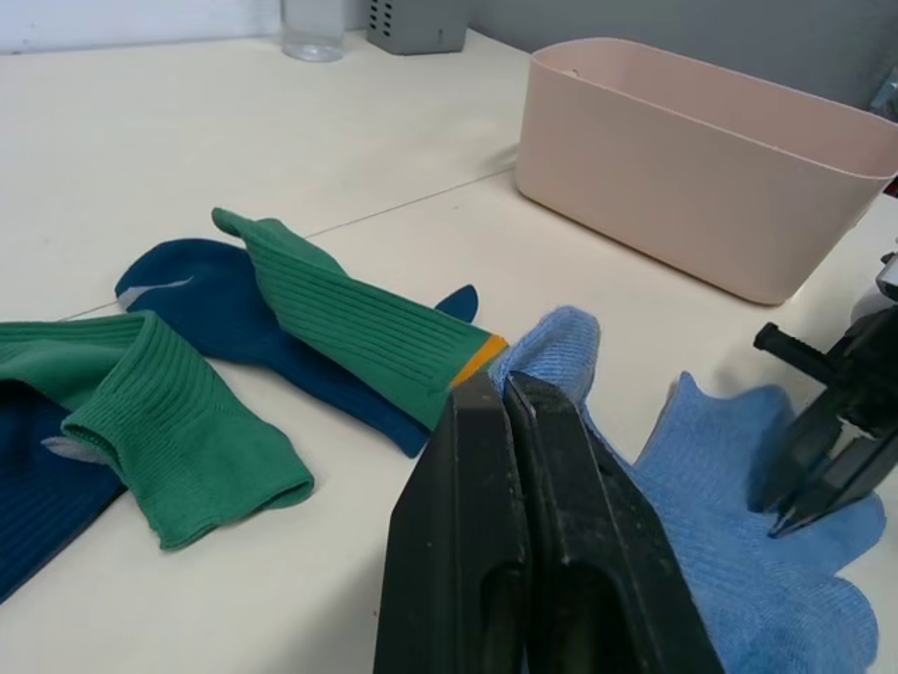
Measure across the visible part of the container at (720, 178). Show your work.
Physical size ≈ 21.7 cm
Edge pixels: (524, 118), (857, 221)
Size in pixels = √((857 − 524)² + (221 − 118)²) = 349 px
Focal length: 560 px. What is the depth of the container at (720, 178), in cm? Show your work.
Distance from the camera = focal length × physical size / size in pixels = 560 × 21.7 / 349 = 34.8 cm
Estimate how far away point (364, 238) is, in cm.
35.5
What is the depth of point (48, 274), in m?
0.28
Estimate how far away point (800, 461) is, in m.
0.23
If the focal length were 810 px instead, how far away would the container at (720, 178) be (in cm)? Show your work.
Distance from the camera = focal length × physical size / size in pixels = 810 × 21.7 / 349 = 50.4 cm
